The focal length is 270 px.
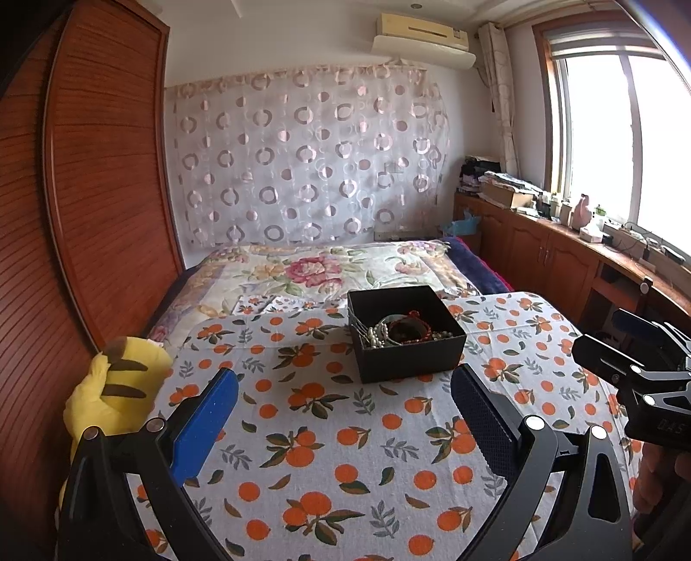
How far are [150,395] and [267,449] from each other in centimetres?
35.1

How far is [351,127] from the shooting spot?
5.824ft

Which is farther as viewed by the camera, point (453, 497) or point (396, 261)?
point (396, 261)

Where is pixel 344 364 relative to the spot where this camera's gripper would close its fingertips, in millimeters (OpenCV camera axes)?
(0, 56, 202)

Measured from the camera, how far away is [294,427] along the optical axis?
24.9cm

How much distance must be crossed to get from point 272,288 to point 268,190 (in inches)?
47.05

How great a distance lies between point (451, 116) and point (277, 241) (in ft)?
6.153

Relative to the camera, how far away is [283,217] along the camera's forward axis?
2055 millimetres

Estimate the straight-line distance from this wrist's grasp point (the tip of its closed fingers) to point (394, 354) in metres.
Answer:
0.162

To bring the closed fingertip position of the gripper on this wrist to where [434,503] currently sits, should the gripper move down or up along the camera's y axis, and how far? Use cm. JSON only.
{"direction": "down", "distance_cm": 14.8}

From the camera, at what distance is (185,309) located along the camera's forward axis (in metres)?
0.813

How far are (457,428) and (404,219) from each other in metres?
2.124

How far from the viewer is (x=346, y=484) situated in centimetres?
19.3

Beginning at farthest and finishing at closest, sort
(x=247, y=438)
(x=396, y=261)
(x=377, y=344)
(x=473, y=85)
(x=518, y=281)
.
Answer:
(x=473, y=85), (x=518, y=281), (x=396, y=261), (x=377, y=344), (x=247, y=438)

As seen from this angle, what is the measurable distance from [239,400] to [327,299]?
0.736 metres

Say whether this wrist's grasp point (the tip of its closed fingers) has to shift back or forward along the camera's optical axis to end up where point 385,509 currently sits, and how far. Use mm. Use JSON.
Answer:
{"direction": "forward", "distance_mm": 38}

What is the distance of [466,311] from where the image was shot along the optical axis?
0.422 m

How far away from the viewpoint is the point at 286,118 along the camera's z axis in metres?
1.674

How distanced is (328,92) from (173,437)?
2222 mm

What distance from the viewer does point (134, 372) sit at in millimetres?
388

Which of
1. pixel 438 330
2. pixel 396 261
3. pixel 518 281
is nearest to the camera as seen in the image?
pixel 438 330

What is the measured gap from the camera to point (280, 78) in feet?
4.907

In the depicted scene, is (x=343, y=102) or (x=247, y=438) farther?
(x=343, y=102)

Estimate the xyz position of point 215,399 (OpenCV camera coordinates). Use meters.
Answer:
(-0.050, 0.041, 0.088)

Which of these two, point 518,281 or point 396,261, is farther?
point 518,281

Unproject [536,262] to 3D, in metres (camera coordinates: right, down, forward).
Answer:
(1.168, -0.190, 1.311)

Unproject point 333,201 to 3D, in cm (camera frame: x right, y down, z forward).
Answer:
(-9.3, -74.6, 205.5)
